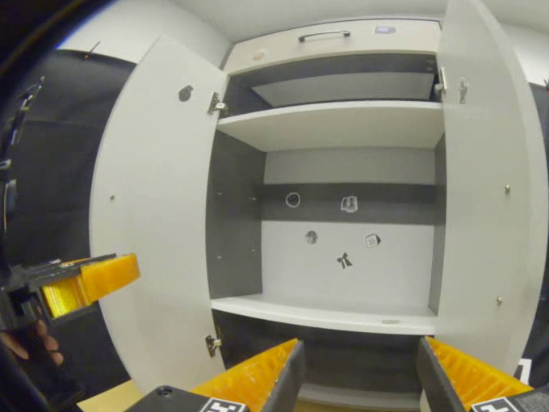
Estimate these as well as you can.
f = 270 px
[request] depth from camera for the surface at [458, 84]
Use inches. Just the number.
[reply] 9.8
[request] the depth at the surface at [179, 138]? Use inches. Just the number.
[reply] 18.7
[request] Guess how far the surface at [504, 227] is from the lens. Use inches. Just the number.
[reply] 5.4
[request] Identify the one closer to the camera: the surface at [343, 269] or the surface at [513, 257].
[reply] surface at [513, 257]
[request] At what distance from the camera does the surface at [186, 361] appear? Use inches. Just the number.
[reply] 16.7
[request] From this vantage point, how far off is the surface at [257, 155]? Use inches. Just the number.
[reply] 29.6
